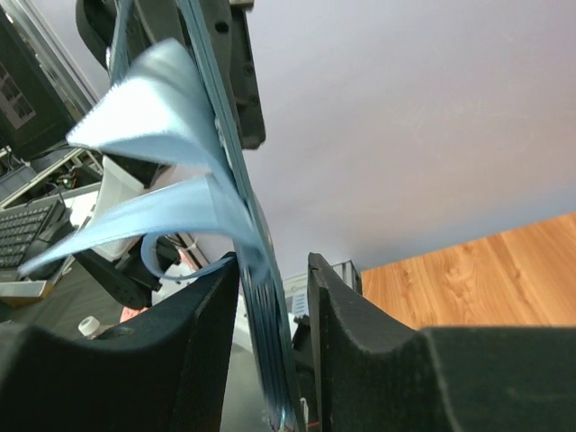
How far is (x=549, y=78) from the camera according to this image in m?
0.592

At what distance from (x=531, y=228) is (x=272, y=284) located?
704 mm

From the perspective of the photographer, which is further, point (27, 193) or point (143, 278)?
point (27, 193)

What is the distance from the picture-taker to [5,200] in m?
3.715

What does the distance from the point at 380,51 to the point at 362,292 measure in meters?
0.427

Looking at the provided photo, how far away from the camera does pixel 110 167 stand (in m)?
0.375

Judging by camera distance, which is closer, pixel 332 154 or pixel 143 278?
pixel 143 278

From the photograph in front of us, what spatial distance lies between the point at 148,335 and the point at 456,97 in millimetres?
663

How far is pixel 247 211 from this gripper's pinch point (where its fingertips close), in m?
0.036

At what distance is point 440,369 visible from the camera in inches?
1.28

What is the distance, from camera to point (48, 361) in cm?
3.8

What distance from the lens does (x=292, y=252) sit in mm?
828

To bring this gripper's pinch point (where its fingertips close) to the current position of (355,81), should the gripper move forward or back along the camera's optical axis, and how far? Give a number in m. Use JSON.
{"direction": "forward", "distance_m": 0.477}

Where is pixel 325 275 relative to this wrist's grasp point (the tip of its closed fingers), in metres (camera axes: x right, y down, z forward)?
(0.017, -0.001, -0.032)

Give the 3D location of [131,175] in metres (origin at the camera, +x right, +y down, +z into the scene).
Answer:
(-0.151, -0.040, 0.373)

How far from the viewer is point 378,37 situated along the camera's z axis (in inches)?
23.13

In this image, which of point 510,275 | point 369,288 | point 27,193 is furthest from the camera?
point 27,193

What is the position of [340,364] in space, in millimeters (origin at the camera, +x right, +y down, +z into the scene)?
(9, 25, 66)

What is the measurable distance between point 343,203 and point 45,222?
1.683 feet

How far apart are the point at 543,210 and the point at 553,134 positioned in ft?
0.486

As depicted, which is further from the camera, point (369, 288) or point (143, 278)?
point (369, 288)

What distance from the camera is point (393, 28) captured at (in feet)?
1.897

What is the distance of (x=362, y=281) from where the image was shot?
2.505ft

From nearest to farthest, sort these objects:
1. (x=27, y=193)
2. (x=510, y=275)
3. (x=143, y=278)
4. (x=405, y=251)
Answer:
(x=143, y=278)
(x=510, y=275)
(x=405, y=251)
(x=27, y=193)

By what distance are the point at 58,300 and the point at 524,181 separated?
3.734m

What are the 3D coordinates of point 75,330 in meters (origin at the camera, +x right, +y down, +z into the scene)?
(-1.536, 0.828, 2.782)

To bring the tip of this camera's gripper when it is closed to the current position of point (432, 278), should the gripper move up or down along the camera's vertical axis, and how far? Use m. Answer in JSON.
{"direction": "down", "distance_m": 0.093}
